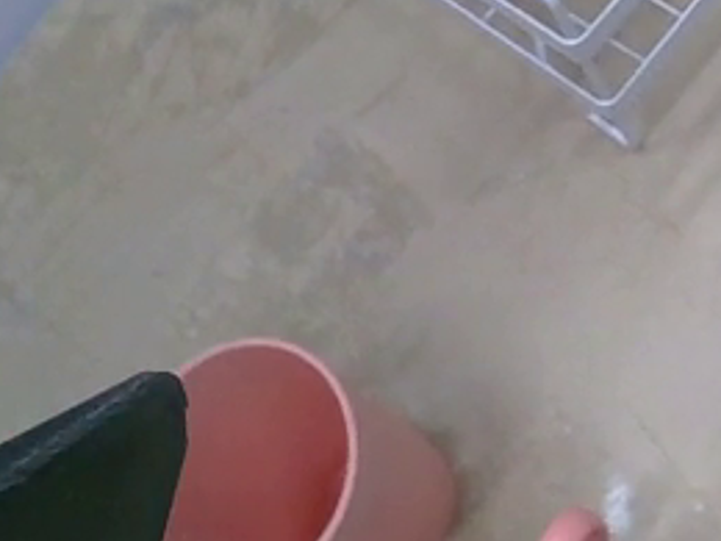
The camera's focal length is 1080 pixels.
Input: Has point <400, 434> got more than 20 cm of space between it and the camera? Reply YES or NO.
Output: YES.
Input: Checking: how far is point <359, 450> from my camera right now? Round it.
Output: About 37 cm.
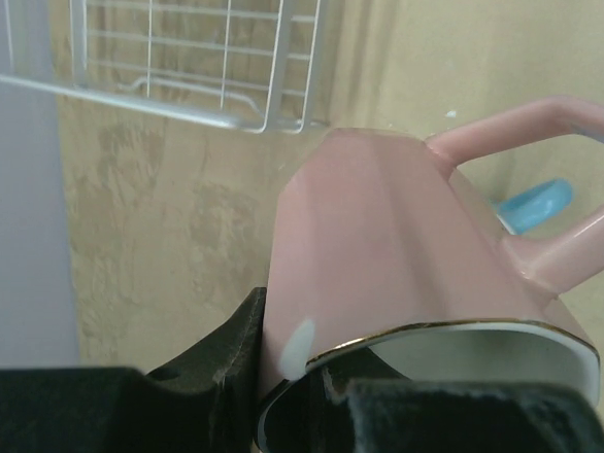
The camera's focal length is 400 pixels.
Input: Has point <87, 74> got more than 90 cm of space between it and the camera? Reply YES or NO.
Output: NO.
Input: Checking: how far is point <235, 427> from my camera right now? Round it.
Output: About 7 cm.
